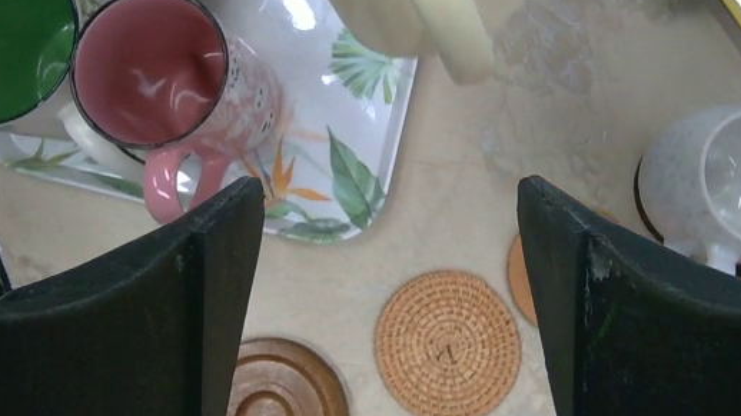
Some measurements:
**Question:** Starting a slow downward pan at the top of the picture, which would a viewer see before the other: the pink cup located at 170,87 or the speckled off-white ceramic mug located at 738,183?
a. the pink cup
b. the speckled off-white ceramic mug
**Answer:** a. the pink cup

**Question:** Tap the speckled off-white ceramic mug located at 738,183 on its side farthest from the pink cup located at 170,87. Does it scoot right or left as the camera sees it?
a. right
b. left
**Answer:** b. left

**Question:** If a level laser beam moves upward across the image from its bottom, which of the speckled off-white ceramic mug located at 738,183 or the pink cup located at 170,87 does it cross first?
a. the speckled off-white ceramic mug
b. the pink cup
**Answer:** a. the speckled off-white ceramic mug

**Question:** Starting above the speckled off-white ceramic mug located at 738,183, does the gripper need to move right in the image to reach the pink cup located at 170,87?
a. yes
b. no
**Answer:** b. no

